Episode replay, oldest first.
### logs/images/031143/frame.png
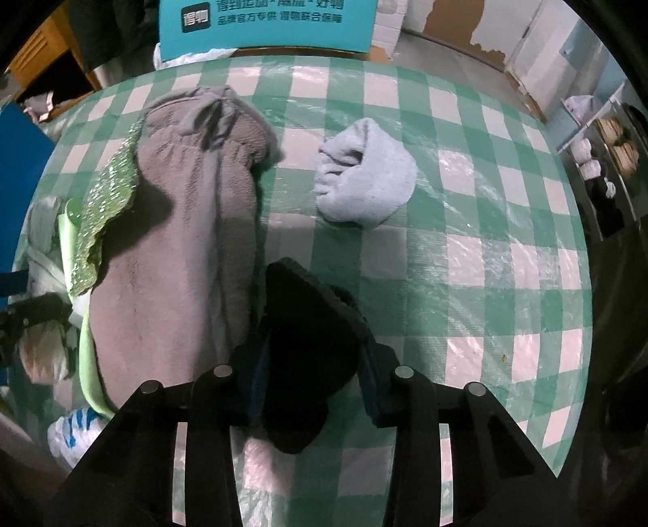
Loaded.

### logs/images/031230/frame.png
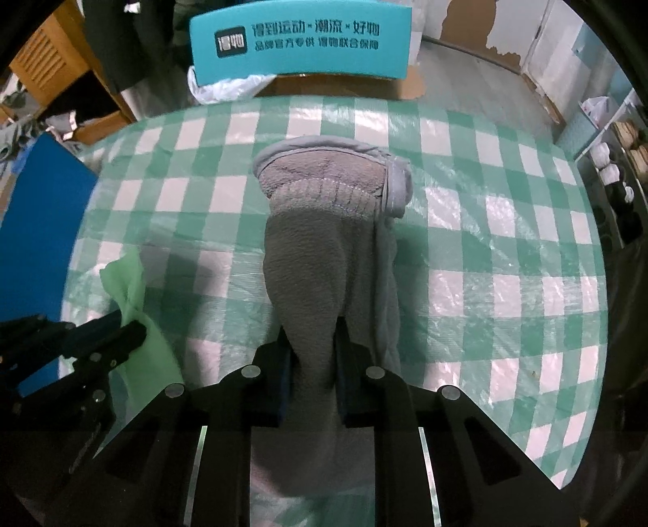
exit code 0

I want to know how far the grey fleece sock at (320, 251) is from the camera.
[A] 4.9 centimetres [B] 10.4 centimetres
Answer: [B]
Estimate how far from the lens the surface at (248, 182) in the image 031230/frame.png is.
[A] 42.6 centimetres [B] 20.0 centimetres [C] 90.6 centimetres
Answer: [B]
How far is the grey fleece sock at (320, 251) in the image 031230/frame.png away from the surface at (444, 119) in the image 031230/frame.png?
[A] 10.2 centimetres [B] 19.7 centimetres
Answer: [B]
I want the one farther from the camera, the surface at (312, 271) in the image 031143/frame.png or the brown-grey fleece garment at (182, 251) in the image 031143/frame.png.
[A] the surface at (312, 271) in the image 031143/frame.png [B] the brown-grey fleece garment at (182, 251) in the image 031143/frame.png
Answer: [A]
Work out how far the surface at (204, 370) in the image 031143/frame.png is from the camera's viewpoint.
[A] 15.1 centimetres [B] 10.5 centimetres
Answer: [B]
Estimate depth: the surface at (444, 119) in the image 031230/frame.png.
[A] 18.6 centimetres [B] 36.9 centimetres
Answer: [A]
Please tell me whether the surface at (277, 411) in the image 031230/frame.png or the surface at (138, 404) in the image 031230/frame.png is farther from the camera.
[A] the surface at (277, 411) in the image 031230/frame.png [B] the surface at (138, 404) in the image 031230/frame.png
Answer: [B]
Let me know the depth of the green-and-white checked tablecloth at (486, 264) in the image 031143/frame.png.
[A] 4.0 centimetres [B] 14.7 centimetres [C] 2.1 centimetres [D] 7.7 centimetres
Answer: [B]
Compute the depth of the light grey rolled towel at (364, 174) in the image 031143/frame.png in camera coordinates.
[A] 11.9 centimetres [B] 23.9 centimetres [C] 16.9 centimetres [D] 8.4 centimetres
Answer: [A]
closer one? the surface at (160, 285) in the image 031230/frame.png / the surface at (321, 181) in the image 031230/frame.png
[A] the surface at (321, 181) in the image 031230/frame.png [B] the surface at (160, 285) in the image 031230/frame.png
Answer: [A]
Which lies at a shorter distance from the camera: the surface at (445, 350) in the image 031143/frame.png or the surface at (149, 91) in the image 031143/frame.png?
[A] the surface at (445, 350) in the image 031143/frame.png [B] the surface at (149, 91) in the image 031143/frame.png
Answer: [A]
